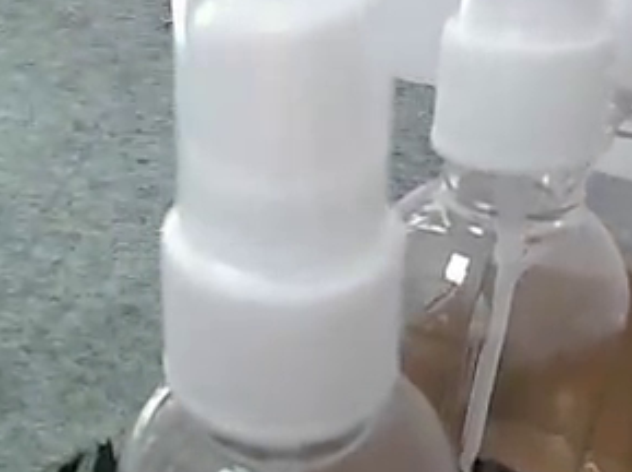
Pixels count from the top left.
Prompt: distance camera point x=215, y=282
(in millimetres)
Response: 98

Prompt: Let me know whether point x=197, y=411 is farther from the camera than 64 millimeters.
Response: Yes.

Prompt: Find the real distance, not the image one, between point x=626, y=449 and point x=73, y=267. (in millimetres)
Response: 167

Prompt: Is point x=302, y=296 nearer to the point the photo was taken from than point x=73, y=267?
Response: Yes.

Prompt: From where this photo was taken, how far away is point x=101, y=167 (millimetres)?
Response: 356

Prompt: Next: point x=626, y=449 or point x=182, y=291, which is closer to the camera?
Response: point x=182, y=291

